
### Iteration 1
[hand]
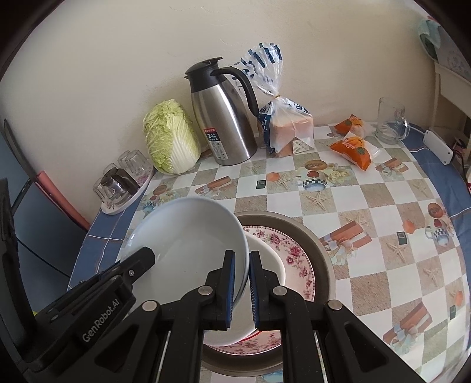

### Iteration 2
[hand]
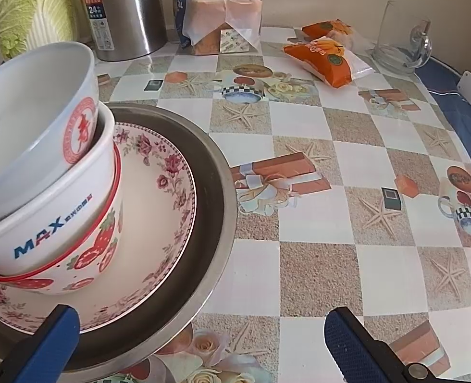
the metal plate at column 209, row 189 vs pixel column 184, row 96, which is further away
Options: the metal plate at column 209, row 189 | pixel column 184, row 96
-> pixel column 184, row 96
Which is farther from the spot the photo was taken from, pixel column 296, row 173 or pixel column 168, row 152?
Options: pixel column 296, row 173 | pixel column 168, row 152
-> pixel column 296, row 173
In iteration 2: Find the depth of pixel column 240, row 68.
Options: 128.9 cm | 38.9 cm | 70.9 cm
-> 38.9 cm
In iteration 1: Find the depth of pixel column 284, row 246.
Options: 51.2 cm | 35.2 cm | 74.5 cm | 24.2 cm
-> 24.2 cm
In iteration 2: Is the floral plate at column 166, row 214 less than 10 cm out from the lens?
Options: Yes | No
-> No
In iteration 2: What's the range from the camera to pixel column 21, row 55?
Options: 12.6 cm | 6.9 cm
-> 12.6 cm
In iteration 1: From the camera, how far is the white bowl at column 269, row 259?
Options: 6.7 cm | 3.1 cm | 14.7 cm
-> 14.7 cm
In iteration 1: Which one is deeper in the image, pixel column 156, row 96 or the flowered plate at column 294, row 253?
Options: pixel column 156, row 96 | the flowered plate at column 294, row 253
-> pixel column 156, row 96
